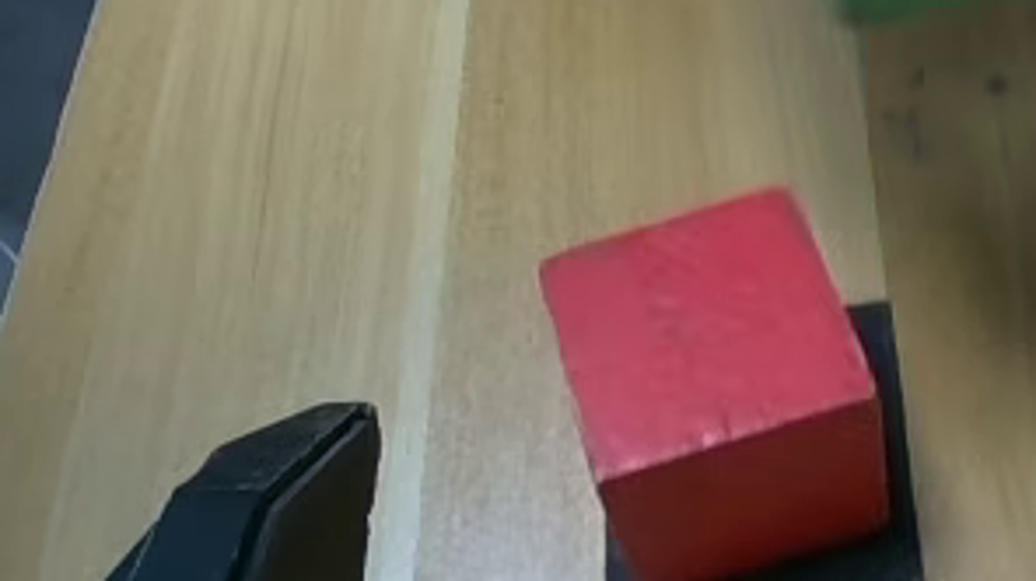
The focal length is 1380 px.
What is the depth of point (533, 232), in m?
0.256
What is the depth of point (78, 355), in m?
0.258
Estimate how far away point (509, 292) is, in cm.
25.0
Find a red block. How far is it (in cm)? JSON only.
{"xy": [712, 379], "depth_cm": 18.9}
